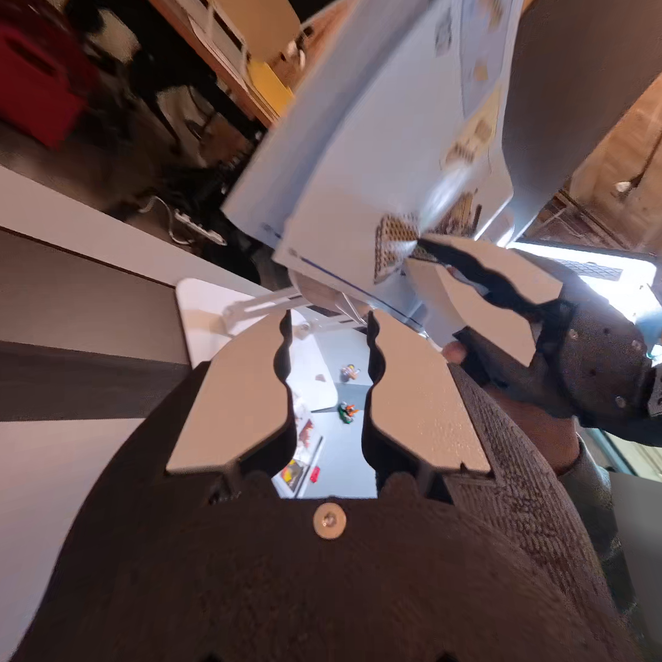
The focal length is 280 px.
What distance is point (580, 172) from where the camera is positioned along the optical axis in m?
3.844

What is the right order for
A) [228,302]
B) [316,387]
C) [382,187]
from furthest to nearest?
[316,387] > [228,302] > [382,187]

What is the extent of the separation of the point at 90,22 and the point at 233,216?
200.6cm

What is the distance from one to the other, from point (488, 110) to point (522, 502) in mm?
164

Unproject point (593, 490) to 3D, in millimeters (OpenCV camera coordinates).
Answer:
(193, 117, 204)

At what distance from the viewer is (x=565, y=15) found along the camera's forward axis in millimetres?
134

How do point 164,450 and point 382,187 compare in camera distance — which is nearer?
point 164,450

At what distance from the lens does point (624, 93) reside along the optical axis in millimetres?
257

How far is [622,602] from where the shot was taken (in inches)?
8.17

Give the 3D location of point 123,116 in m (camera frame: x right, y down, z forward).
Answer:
(-1.104, -1.143, 1.477)

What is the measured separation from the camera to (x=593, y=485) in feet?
0.670

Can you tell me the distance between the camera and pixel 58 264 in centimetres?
20.5

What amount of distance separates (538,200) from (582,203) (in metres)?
5.939

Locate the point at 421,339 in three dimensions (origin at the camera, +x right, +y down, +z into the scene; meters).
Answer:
(0.034, 0.003, 0.104)

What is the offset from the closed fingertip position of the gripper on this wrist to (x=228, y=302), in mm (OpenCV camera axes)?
(-121, -25, 185)

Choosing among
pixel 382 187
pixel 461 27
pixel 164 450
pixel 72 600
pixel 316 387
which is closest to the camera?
pixel 72 600

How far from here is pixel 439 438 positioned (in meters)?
0.069

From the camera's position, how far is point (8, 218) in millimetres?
196

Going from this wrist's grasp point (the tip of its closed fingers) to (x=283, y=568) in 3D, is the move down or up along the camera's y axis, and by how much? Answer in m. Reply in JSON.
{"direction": "down", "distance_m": 0.047}

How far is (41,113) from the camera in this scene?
103.5 cm

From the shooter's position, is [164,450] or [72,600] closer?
[72,600]

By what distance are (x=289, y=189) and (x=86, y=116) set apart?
6.644 feet

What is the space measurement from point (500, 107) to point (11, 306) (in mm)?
298

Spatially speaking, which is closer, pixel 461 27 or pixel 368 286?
pixel 461 27

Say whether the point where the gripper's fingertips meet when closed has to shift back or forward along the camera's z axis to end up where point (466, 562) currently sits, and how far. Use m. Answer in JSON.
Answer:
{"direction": "back", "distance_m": 0.099}

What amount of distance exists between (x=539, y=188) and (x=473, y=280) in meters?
0.185

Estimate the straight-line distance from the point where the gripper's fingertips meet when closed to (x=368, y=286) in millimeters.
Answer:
48
